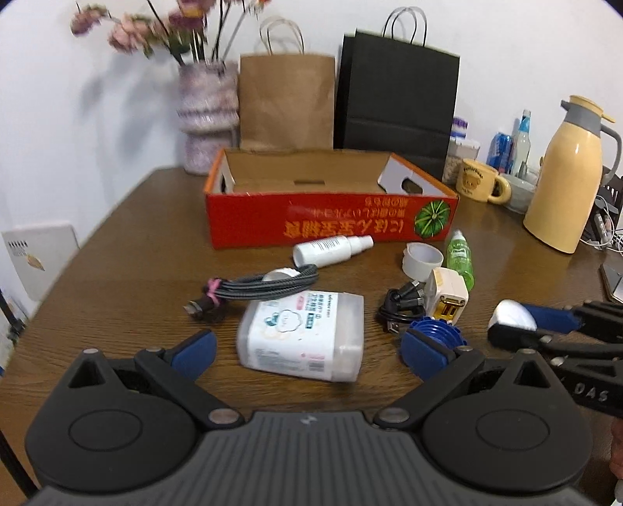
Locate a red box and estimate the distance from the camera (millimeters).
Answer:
[331, 206], 327 millimeters

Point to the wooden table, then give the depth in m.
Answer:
(129, 280), 0.270 m

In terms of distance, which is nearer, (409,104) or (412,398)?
(412,398)

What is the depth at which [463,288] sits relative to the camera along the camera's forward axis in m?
0.238

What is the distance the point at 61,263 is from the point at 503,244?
1.213 metres

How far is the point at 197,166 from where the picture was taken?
1.809 ft

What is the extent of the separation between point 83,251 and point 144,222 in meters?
0.105

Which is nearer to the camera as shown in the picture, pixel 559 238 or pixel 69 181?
pixel 559 238

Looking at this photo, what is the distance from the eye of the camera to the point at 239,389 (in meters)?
0.187

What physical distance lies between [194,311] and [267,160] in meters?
0.359

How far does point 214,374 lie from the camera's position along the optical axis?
19.5cm

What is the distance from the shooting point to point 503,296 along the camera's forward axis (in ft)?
0.970

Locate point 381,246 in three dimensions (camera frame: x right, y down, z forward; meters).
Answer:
(0.091, -0.018, 0.364)

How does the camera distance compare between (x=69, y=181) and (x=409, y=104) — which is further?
(x=69, y=181)

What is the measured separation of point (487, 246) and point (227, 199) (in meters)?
0.382

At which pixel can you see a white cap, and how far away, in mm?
[512, 315], 169 mm

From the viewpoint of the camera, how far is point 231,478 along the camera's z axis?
39 mm

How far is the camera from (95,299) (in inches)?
9.45

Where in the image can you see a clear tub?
[302, 337]

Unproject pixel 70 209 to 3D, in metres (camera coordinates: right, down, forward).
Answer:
(-0.718, -0.154, 0.644)

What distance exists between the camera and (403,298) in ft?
0.865
